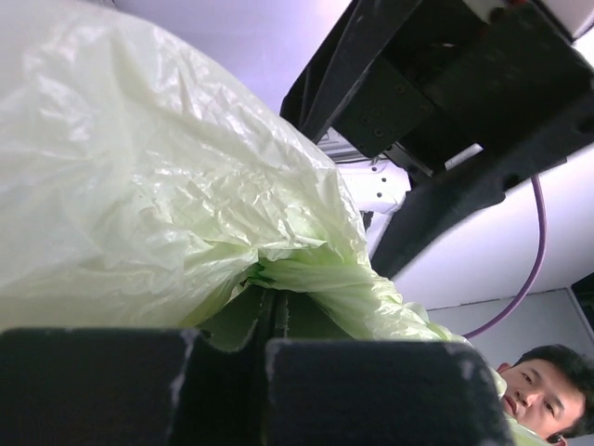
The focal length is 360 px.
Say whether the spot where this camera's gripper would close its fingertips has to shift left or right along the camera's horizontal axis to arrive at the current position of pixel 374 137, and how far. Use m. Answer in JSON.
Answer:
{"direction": "right", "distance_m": 0.042}

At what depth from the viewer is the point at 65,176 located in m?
0.101

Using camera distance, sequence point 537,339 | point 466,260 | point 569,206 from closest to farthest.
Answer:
point 569,206 < point 466,260 < point 537,339

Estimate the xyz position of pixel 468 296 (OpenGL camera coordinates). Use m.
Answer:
(1.186, -0.491, -2.484)

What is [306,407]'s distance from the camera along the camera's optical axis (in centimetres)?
3.0

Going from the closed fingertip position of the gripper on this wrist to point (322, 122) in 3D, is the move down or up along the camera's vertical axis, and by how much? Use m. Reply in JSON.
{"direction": "up", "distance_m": 0.057}

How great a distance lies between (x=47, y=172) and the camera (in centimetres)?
10.0

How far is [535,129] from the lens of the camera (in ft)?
0.422

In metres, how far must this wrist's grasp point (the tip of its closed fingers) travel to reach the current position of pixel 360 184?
0.325

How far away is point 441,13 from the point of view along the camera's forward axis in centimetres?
12.7

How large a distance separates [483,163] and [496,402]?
133mm

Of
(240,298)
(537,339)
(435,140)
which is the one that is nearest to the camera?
(240,298)

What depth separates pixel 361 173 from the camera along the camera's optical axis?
1.511 ft

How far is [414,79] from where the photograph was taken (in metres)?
0.141

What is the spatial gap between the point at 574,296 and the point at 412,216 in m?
3.274

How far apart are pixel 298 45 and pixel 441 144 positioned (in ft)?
1.655

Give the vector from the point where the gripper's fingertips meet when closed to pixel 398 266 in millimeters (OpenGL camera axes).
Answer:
(51, 0, -9)

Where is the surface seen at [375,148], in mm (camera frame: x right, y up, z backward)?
(37, 36, -171)

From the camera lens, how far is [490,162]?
140 mm

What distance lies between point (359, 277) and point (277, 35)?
0.585 metres

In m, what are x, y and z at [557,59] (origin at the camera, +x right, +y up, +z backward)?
(0.087, 0.055, -0.120)

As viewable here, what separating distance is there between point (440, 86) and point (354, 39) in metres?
0.038

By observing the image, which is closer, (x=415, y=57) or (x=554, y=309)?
(x=415, y=57)

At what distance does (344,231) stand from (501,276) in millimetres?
2514

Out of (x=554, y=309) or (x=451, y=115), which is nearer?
(x=451, y=115)

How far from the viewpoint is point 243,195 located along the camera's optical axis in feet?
0.350

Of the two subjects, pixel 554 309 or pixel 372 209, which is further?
pixel 554 309
